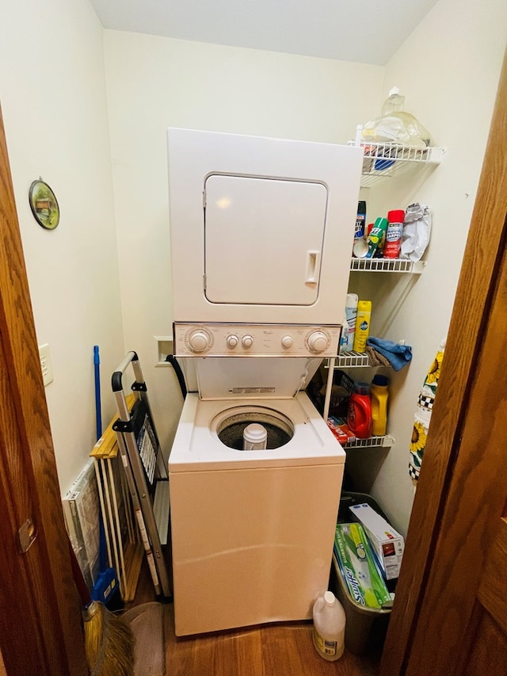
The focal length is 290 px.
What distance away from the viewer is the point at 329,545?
1.24 m

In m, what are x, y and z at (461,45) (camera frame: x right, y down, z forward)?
(0.80, -1.12, 1.13)

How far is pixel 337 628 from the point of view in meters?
1.23

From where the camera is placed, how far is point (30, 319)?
622 millimetres

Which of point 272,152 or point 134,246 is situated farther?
point 134,246

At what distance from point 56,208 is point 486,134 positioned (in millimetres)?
1581

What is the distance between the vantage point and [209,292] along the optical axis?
1090 mm

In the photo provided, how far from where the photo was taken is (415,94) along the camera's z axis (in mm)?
1383

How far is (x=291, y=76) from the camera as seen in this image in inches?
61.2

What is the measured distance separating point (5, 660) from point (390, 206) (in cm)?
209

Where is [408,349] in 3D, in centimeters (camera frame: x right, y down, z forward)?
(75, 6, 142)

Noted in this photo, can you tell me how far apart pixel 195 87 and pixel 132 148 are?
1.46 ft

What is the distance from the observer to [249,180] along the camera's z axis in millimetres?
1016

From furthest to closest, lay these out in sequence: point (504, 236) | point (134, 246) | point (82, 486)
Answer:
point (134, 246) > point (82, 486) > point (504, 236)

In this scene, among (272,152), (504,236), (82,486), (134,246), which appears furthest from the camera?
(134,246)

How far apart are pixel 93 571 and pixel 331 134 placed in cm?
250

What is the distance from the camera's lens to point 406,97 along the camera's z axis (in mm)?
1437

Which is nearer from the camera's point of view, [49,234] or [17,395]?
[17,395]

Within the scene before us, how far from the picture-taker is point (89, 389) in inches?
53.8

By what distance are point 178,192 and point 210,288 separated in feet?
1.10

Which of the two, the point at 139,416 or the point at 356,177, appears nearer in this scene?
the point at 356,177

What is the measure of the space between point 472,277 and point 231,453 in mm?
911

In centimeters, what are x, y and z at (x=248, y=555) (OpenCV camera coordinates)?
(-2, 89, 120)
